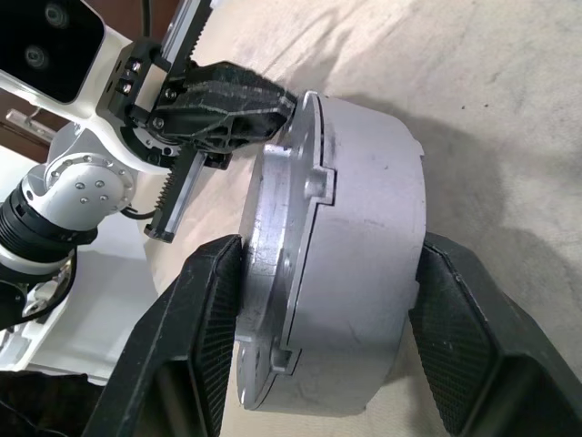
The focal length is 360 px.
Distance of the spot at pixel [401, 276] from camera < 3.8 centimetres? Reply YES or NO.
NO.

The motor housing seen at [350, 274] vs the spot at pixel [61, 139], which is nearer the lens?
The motor housing seen at [350, 274].

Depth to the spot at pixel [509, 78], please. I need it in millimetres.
128 millimetres.

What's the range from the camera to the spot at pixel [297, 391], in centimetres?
8.5 centimetres.

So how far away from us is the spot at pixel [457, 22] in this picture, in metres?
0.161 metres.

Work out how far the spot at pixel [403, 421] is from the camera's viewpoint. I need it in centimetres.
10.3 centimetres.

